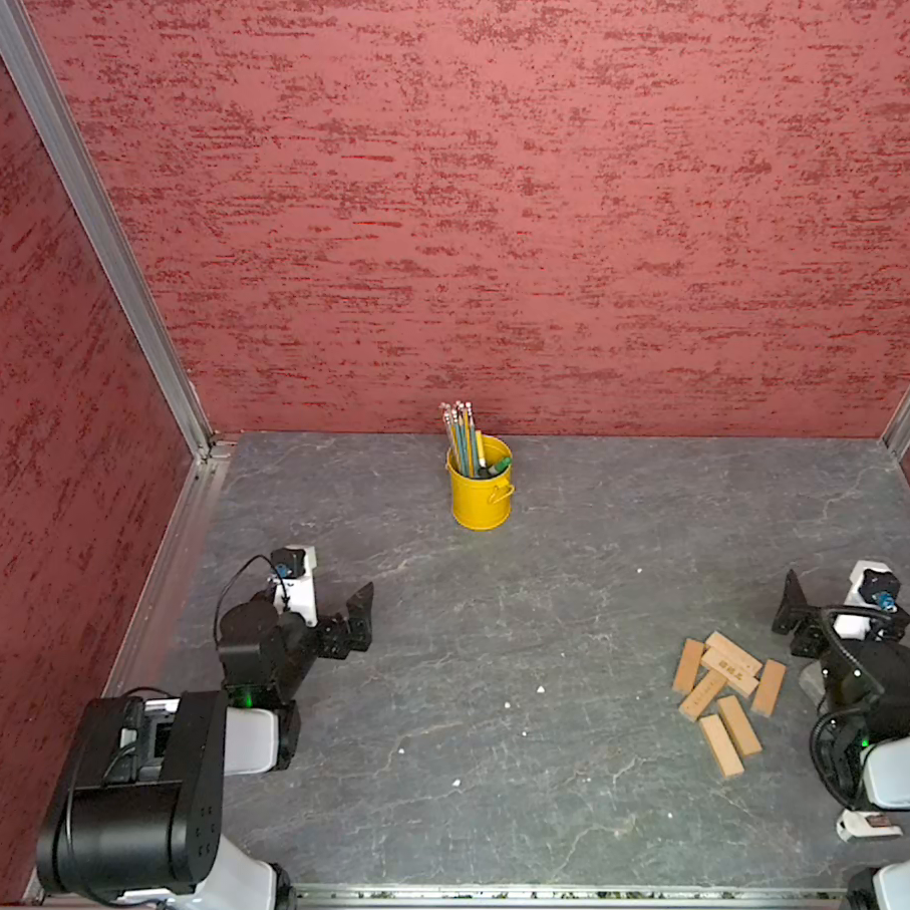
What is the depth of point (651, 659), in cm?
98.3
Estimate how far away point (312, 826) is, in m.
0.841
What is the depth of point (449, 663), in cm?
97.4
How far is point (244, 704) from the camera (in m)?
0.743
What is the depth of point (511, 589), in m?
1.046
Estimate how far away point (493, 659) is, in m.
0.979
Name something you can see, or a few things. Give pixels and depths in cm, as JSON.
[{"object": "bundle of coloured pencils", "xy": [470, 450], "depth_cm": 105.3}, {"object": "yellow metal bucket", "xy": [481, 502], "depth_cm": 106.3}, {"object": "small white adapter box", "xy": [852, 824], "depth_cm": 82.3}]
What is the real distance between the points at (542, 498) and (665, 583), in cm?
23.8
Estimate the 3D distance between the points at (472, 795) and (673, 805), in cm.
23.9
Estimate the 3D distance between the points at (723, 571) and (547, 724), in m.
0.359
